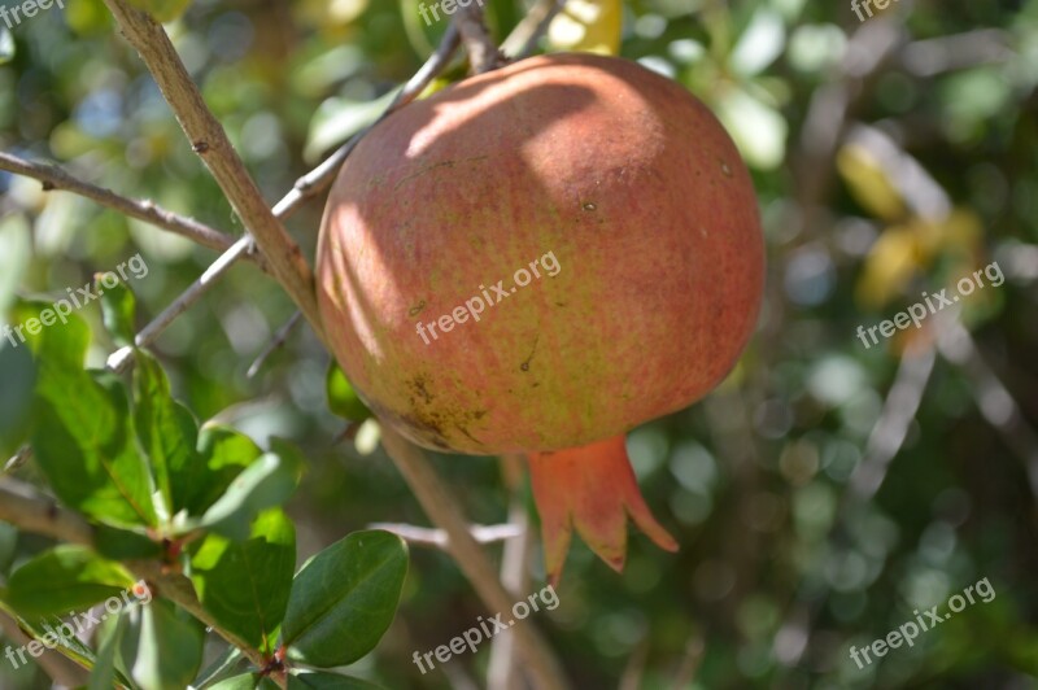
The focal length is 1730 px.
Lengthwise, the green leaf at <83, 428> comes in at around 1.5 in.
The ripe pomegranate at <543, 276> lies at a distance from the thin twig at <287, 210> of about 2.6 in.
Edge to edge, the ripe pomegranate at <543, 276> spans 3.4 in.
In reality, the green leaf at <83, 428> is 0.7 in wide.
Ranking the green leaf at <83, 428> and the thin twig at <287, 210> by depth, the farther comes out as the thin twig.
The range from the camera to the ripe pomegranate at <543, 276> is 12.7 in.
